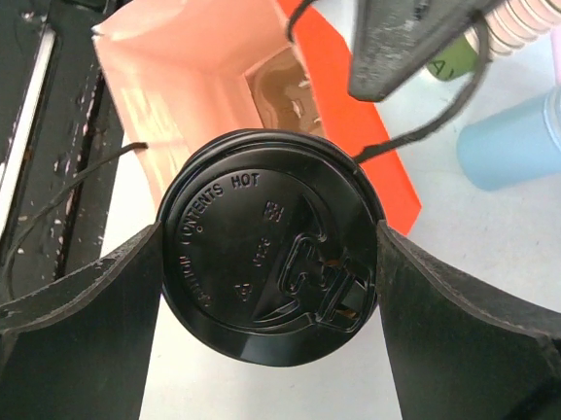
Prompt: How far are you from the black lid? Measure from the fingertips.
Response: 7 millimeters

